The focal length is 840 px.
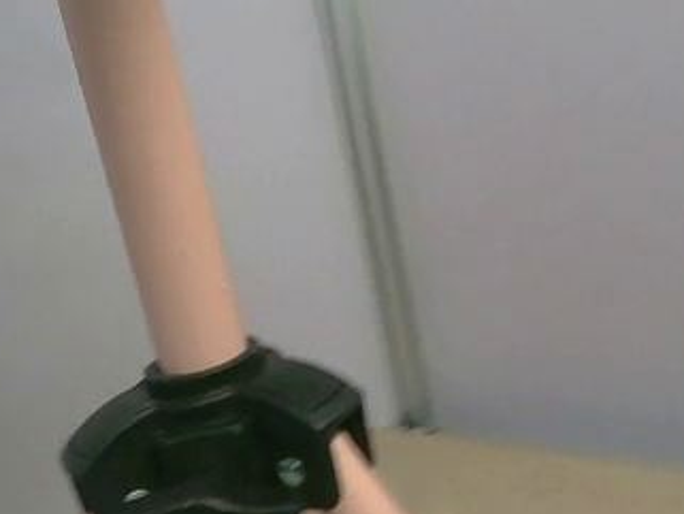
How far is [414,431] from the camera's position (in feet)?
2.725

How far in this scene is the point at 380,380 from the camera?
893 mm

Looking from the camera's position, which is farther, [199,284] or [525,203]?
[525,203]

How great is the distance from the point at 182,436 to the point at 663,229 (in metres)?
0.610

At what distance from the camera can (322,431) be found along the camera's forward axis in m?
0.152

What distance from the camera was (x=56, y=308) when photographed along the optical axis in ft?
2.032

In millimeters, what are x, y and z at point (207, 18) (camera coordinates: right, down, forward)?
(-114, -200, 736)

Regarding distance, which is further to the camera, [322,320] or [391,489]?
[322,320]

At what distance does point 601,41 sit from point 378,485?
60.0 centimetres

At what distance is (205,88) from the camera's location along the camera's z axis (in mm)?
731

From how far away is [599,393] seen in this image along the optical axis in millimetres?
763

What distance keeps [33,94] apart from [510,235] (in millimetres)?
426

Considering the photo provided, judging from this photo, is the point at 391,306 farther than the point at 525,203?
Yes

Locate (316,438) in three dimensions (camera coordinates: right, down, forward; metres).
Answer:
(-0.005, 0.034, 0.152)

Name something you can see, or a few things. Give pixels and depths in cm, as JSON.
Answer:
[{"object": "black collar", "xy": [214, 448], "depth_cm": 15.4}]

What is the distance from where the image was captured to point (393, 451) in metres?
0.794

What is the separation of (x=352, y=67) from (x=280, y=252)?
0.199m

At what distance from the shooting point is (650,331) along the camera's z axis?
0.716 m
